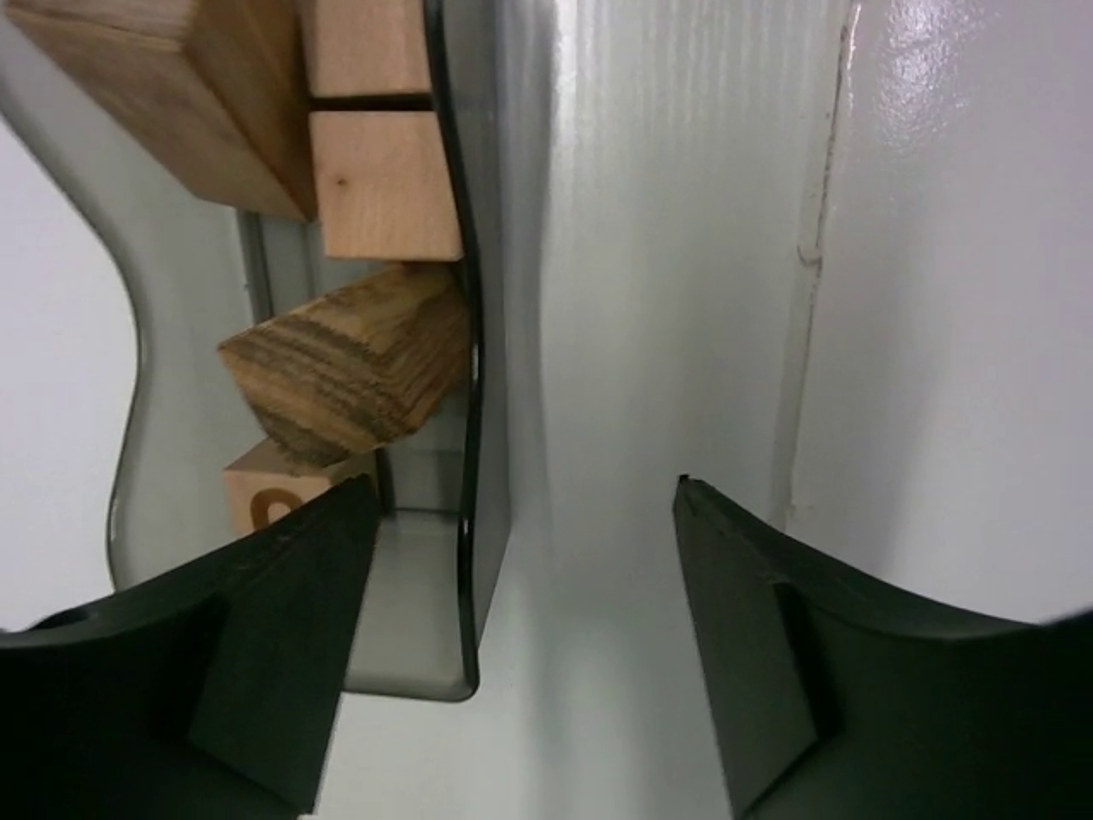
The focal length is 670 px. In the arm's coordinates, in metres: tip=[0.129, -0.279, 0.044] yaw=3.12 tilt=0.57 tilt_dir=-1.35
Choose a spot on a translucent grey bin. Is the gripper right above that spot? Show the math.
Translucent grey bin: at (465, 566)
Spot straight below the gripper: (549, 434)
Gap right in the image: about -0.010 m
Gap up in the image: about -0.011 m
Image right, in the arm's axes = (cos(yaw), sin(yaw)) = (cos(3.12), sin(3.12)) = (-1.000, 0.022)
Image up, in the arm's axes = (-sin(yaw), cos(yaw)) = (-0.022, -1.000)
Move = gap right * image right + gap up * image up = -0.010 * (-1.000, 0.022) + (-0.011) * (-0.022, -1.000) = (0.010, 0.011) m
Goal = tip + move = (0.129, -0.279) + (0.010, 0.011) = (0.139, -0.268) m
Distance to move = sqrt(0.010^2 + 0.011^2) = 0.015 m
Lined up (within 0.02 m)? 0.015 < 0.02, so yes
